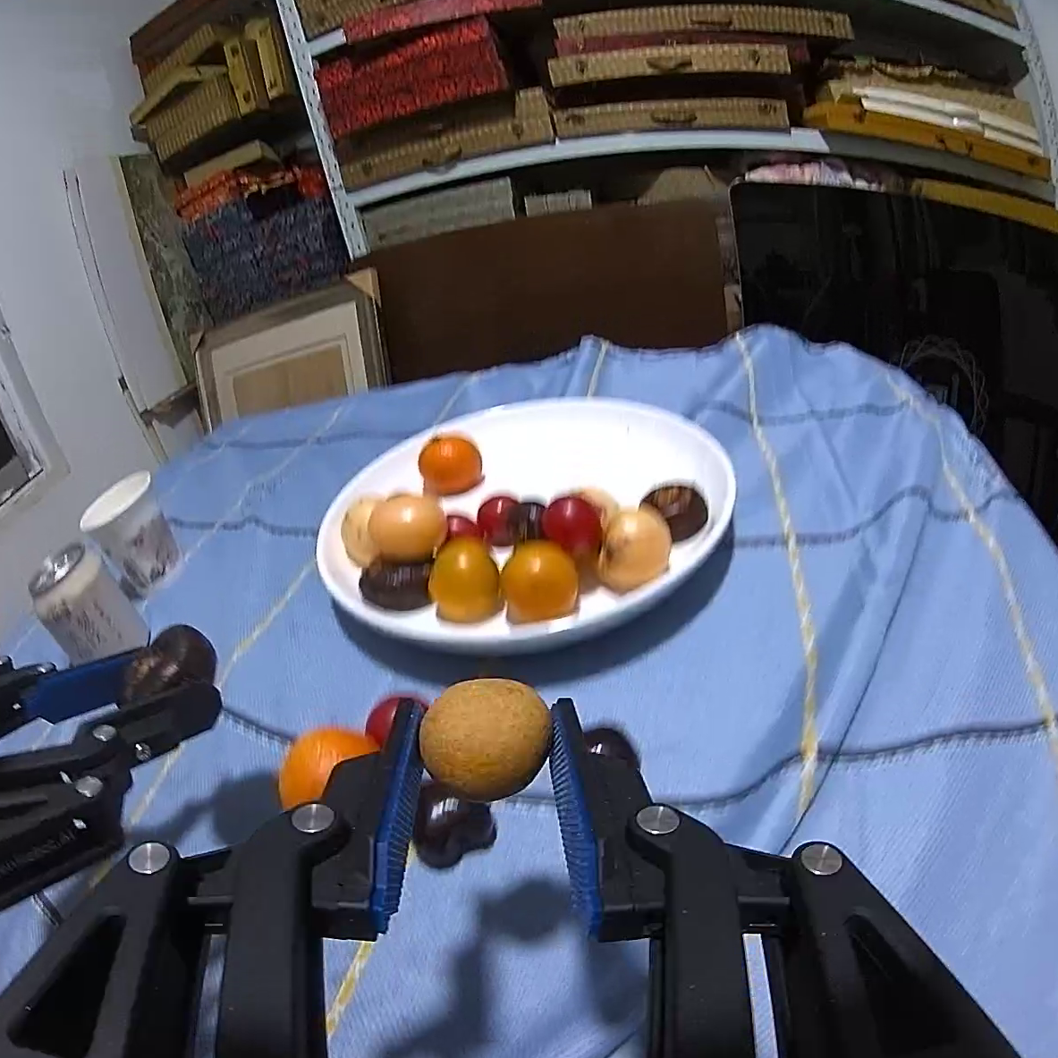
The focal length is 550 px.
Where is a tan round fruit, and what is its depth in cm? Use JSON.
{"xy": [486, 732], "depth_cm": 10.7}
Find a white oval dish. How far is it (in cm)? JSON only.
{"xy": [551, 449], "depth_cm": 40.5}
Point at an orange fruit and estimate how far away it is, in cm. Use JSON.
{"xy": [317, 751], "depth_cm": 19.3}
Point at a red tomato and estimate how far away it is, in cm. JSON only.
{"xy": [495, 510], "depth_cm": 32.0}
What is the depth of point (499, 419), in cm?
42.2
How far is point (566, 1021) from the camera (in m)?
0.135
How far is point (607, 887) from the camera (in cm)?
6.5
